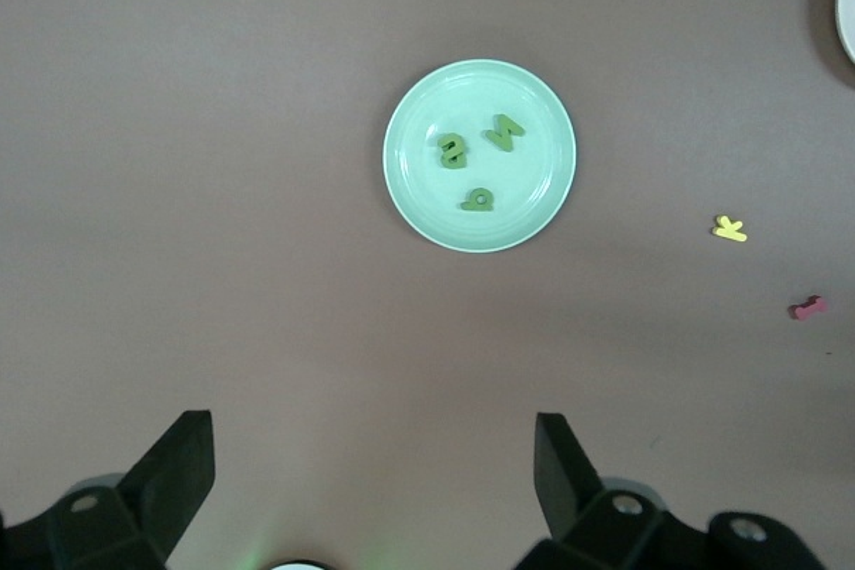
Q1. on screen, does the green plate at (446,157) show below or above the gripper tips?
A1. above

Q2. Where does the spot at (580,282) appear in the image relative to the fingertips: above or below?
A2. above

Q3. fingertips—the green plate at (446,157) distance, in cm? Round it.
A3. 44 cm

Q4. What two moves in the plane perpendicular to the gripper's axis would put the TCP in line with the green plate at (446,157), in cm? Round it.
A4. right: 5 cm, up: 11 cm

